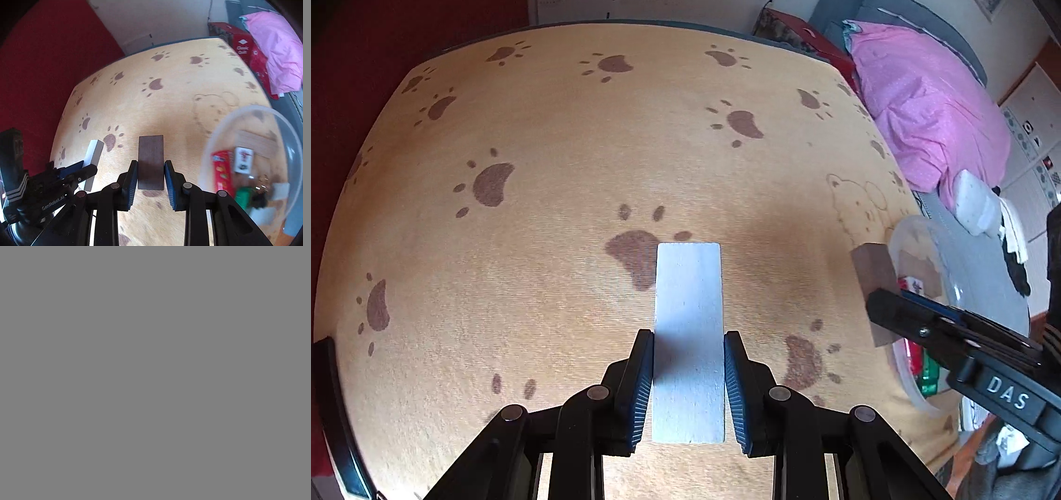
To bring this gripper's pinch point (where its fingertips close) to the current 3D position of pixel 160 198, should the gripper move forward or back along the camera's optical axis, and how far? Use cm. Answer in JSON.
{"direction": "forward", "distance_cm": 4.9}

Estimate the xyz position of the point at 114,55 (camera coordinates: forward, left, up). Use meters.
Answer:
(1.117, 0.446, 0.922)

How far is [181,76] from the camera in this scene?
0.262 metres

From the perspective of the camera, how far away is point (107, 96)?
34.0 centimetres

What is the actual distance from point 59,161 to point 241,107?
0.579m

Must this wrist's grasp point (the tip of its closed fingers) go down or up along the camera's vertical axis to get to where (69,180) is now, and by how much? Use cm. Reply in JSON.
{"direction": "down", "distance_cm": 2.5}

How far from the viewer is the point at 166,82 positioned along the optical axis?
0.885ft

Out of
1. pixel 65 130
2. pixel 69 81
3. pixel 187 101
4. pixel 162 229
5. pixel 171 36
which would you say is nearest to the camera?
pixel 162 229

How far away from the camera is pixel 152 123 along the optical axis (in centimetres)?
24.0

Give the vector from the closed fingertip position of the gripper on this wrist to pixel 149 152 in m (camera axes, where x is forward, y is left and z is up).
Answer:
(0.001, 0.004, 0.015)

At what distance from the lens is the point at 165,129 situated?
0.225 m

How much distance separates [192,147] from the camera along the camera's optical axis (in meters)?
0.193

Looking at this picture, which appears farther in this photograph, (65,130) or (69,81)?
(69,81)

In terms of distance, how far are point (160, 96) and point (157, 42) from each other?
57.99 inches

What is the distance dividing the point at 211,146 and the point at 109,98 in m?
0.305

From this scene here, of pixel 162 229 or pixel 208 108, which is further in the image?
pixel 208 108

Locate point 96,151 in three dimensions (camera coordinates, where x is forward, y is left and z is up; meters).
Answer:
(0.178, 0.092, -0.030)

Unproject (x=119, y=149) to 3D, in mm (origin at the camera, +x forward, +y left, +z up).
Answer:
(247, 72, -35)

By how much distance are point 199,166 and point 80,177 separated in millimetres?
185

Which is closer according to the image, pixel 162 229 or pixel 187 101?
pixel 162 229

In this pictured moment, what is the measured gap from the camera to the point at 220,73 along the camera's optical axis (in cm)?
22.5

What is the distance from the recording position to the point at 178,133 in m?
0.212

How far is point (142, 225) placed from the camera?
0.549ft

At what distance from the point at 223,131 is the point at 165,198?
0.506ft

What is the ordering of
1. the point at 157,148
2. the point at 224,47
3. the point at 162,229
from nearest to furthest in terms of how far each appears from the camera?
the point at 157,148, the point at 162,229, the point at 224,47

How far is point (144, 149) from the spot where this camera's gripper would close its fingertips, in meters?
0.021

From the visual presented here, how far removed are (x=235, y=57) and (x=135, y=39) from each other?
1454 millimetres
